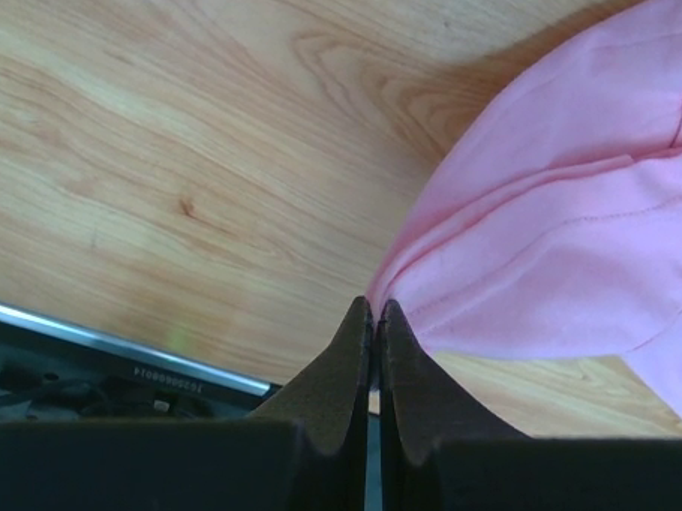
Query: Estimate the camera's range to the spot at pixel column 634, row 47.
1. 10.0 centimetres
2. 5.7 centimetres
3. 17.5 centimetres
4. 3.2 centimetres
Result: 3
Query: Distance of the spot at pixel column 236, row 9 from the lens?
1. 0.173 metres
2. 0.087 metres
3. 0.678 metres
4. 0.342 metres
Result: 1
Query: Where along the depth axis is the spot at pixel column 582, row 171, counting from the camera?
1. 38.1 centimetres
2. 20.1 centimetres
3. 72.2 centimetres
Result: 2
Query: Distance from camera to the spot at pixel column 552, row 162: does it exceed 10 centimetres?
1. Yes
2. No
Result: 1
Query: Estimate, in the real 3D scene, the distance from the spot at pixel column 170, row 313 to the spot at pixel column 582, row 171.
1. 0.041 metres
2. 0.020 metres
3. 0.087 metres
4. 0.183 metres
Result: 4
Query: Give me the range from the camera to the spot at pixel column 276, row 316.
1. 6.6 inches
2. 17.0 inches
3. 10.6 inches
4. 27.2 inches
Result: 3
